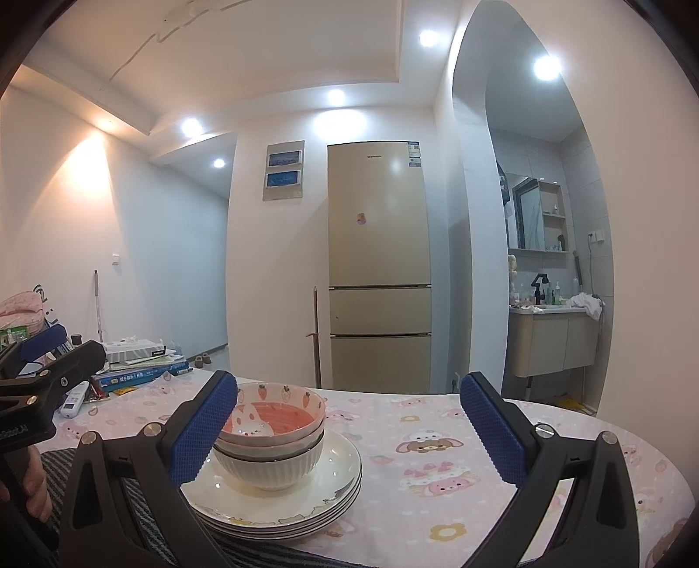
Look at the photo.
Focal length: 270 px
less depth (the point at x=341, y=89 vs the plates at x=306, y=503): The plates at x=306, y=503
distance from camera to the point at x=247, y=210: 1.93m
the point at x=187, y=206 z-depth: 2.88m
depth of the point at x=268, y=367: 1.91m
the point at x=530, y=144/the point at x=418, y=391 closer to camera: The point at x=418, y=391
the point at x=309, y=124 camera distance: 1.87m
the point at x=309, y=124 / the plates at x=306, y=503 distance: 2.33m
